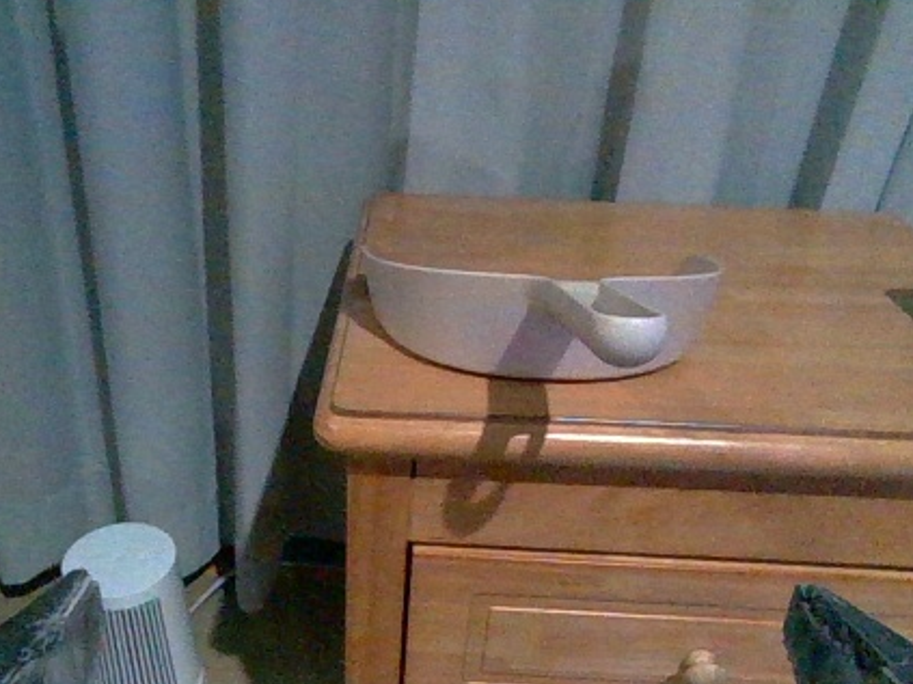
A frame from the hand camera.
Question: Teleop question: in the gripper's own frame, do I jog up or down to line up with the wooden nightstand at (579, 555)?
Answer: down

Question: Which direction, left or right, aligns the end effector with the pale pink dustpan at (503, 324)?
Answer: right

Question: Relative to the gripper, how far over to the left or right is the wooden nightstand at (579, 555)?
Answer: right 11.8 cm

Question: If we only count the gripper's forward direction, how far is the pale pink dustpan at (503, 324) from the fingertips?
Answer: about 34.8 cm

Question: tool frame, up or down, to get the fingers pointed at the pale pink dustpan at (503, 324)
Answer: down

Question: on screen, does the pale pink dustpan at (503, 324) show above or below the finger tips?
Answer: above

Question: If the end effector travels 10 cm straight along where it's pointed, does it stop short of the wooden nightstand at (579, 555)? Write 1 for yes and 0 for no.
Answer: 1

